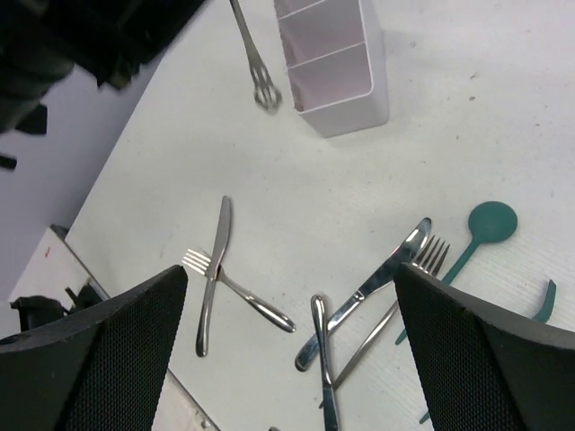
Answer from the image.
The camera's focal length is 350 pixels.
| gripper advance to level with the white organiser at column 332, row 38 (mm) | 352 |
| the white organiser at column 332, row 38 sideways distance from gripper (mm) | 46 right |
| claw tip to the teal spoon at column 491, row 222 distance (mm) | 274 |
